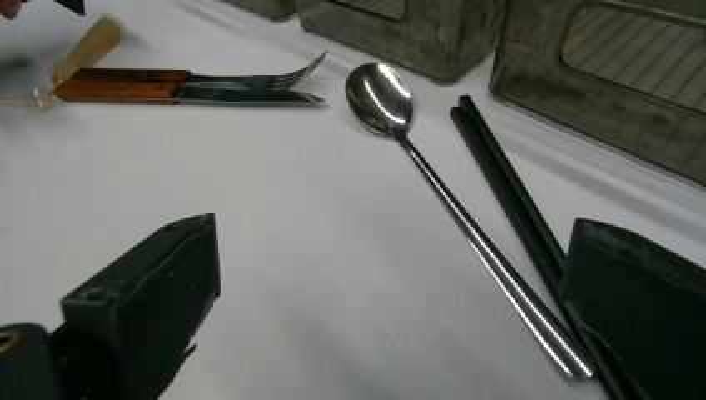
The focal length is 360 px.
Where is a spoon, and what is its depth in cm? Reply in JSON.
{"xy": [378, 95], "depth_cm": 20.3}
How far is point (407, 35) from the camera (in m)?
0.222
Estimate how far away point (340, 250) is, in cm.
15.7
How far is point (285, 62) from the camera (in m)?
0.266
